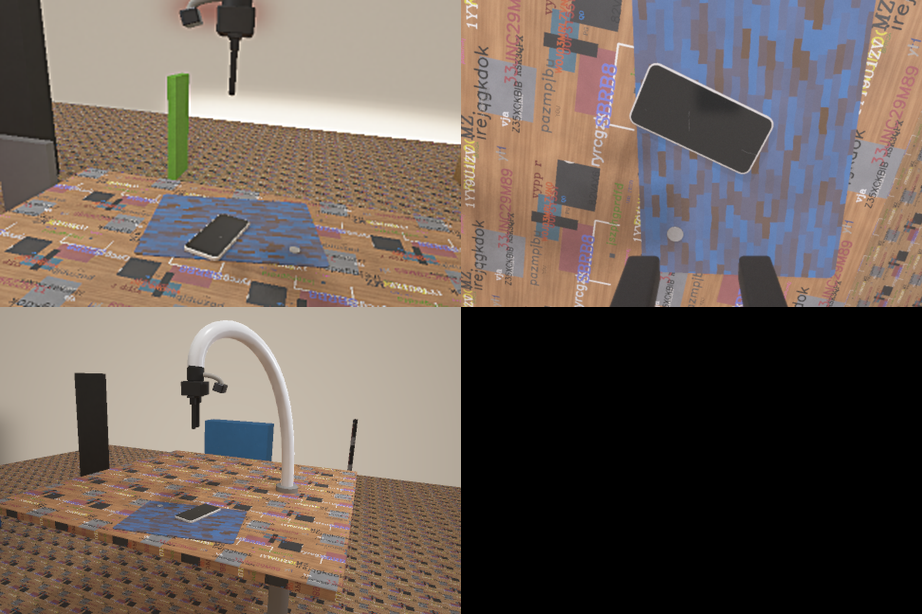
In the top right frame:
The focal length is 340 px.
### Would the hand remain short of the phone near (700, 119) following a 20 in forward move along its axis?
No.

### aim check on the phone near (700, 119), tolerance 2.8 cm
Yes.

